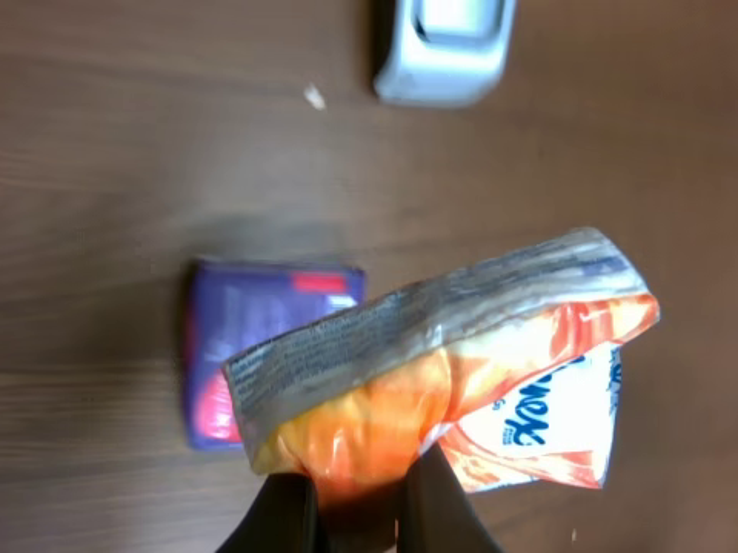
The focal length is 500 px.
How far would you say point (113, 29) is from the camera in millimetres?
342

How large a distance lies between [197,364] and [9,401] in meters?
0.138

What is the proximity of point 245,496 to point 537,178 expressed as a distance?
0.380 metres

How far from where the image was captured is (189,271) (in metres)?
0.369

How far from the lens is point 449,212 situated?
44.4 cm

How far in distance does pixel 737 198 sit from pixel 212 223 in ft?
1.885

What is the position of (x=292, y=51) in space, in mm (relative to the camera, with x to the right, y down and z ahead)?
(-60, -176, 388)

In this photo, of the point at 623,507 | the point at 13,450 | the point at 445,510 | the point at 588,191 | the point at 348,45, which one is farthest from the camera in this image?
the point at 623,507

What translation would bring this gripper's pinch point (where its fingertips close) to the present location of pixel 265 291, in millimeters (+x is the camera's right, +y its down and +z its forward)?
(-66, -24, 238)

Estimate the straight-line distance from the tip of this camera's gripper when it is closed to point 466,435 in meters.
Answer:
0.024

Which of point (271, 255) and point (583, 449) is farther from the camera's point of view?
point (271, 255)

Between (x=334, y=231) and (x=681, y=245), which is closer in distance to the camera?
(x=334, y=231)

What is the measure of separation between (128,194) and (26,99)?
87mm

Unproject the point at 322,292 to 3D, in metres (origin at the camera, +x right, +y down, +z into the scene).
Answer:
(-0.033, 0.011, 0.350)

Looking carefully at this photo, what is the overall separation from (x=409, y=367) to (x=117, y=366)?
339 millimetres

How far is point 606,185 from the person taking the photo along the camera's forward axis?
0.506 metres

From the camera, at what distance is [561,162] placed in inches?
19.09

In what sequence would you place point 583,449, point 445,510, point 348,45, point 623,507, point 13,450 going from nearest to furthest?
point 445,510, point 583,449, point 13,450, point 348,45, point 623,507

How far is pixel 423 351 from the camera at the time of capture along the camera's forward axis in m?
0.077

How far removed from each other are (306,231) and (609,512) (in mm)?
437

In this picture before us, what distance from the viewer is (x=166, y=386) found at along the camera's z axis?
14.44 inches

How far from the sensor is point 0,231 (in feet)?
1.063

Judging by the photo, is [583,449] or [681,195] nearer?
[583,449]

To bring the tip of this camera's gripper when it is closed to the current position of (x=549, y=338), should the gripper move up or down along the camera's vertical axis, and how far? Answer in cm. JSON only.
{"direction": "up", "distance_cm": 2.4}

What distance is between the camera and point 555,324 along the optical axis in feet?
0.265

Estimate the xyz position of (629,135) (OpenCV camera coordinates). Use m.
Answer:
(0.265, -0.143, 0.513)

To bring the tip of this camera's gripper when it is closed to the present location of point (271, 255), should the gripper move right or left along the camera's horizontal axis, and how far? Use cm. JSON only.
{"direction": "left", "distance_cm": 7.3}
